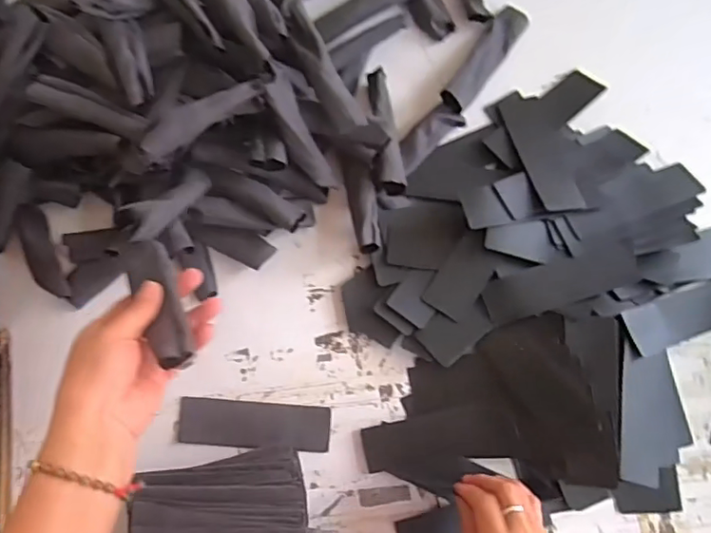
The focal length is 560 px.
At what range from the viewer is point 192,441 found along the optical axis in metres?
0.550

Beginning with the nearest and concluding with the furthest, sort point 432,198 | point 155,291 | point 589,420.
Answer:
1. point 155,291
2. point 589,420
3. point 432,198

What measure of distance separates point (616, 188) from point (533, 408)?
252mm

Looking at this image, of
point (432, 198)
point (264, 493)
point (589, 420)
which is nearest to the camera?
point (264, 493)

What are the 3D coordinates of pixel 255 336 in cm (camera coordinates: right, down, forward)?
(-10.7, 7.5, 58.5)

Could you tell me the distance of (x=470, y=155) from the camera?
657 millimetres

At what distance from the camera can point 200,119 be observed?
1.588ft

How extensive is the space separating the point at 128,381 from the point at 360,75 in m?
0.434

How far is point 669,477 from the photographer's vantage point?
0.575 meters

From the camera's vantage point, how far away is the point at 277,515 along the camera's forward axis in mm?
487

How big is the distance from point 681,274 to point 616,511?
9.81 inches

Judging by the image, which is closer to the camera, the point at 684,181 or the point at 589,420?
the point at 589,420

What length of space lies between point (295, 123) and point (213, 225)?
130 millimetres

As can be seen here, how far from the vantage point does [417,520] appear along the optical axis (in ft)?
1.831

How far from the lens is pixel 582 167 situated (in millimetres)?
637

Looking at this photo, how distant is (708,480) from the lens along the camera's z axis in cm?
59.2

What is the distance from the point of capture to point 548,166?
2.066 feet

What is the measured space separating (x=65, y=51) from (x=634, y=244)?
59.7cm

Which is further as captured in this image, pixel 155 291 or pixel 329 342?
pixel 329 342

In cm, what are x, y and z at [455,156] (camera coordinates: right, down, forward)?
(11.2, -12.5, 66.1)

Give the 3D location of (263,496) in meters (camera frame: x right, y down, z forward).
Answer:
(-0.083, 0.208, 0.496)

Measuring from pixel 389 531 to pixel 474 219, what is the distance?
0.322m
